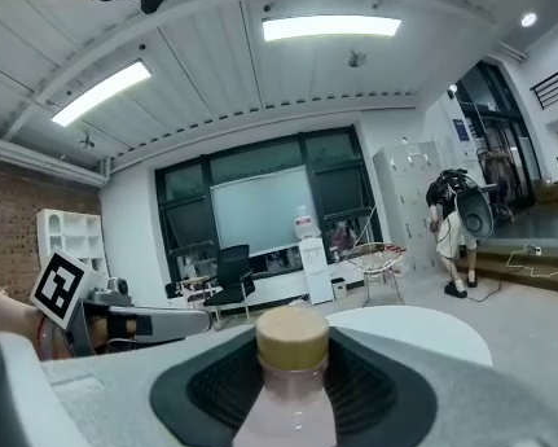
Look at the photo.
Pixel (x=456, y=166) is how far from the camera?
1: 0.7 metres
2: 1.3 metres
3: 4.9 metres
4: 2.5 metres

4

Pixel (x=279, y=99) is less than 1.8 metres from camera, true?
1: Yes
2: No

2

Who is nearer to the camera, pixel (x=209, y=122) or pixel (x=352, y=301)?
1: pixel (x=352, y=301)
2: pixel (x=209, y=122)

1

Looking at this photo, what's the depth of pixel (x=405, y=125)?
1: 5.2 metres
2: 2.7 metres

2

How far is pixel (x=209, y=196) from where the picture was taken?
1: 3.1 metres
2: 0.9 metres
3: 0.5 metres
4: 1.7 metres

1

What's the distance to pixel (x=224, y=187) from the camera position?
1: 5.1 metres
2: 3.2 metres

2

